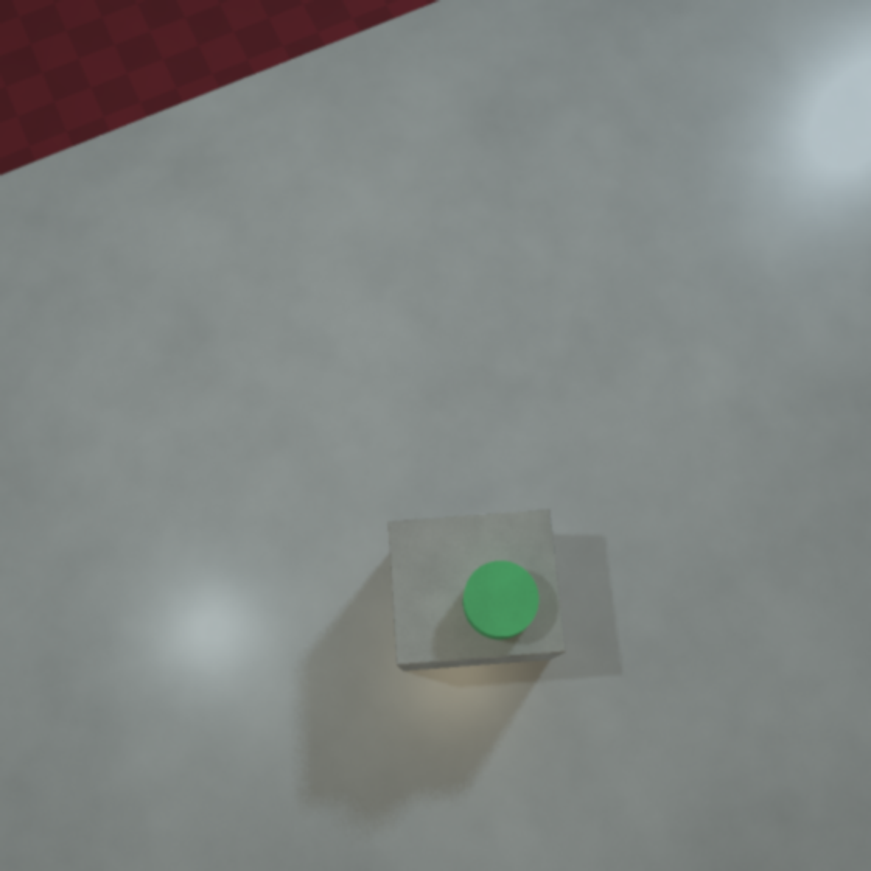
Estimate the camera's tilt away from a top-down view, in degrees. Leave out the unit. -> 17
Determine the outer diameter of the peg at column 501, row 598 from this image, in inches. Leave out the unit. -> 1.3
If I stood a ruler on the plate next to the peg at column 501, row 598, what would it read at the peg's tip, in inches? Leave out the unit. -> 0.7
